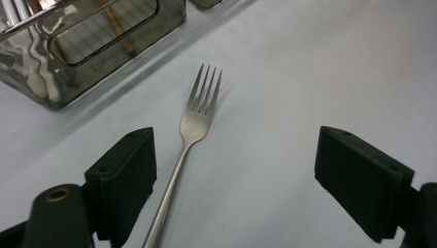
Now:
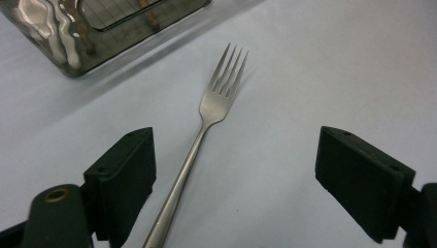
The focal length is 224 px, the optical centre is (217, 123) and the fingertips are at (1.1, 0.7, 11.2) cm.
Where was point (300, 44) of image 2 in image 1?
[276, 55]
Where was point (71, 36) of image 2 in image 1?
[50, 72]
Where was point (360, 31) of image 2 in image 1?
[335, 35]
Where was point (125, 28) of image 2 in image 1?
[102, 56]
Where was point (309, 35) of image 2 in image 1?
[285, 44]
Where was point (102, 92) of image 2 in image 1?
[85, 121]
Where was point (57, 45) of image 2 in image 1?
[36, 82]
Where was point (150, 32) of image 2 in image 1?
[128, 57]
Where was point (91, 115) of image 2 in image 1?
[74, 145]
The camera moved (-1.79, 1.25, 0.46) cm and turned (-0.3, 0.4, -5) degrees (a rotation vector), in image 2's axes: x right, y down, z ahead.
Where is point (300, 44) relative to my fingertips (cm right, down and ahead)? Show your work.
Same point in image 1: (276, 55)
Lens distortion: small
Without the rotation = (276, 55) rotated by (0.3, -0.4, 5) degrees = (280, 59)
Shift in x = 280 - 300 = -20 px
Pixels from centre = 280 - 217 = 63 px
Depth = (focal length * move right - pixels from centre * move ahead) / shift = (224 * (-1.79) - 63 * 0.46) / (-20) = (-400.96 - 28.98) / (-20) = -429.94 / (-20) = 21.5 cm
Right of the camera = (x - centre x) * depth / focal length = (300 - 217) * 21.5 / 224 = 8.0 cm
Down from the camera = (y - centre y) * depth / focal length = (44 - 123) * 21.5 / 224 = -7.6 cm
From the fingertips = (right, down, depth) - fingertips = (8.0, -7.6, 21.5) - (1.1, 0.7, 11.2) = (6.9, -8.3, 10.3) cm
Would closing now pinch that exact spot? no
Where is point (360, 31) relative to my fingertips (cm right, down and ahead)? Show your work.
Same point in image 1: (335, 35)
Lens distortion: small
Without the rotation = (335, 35) rotated by (0.3, -0.4, 5) degrees = (340, 45)
Shift in x = 340 - 360 = -20 px
Pixels from centre = 340 - 217 = 123 px
Depth = (focal length * move right - pixels from centre * move ahead) / shift = (224 * (-1.79) - 123 * 0.46) / (-20) = (-400.96 - 56.58) / (-20) = -457.54 / (-20) = 22.9 cm
Right of the camera: about 14.8 cm
Down from the camera: about -9.5 cm
From the fingertips = (right, down, depth) - fingertips = (14.8, -9.5, 22.9) - (1.1, 0.7, 11.2) = (13.7, -10.2, 11.7) cm
Would closing now pinch that exact spot? no
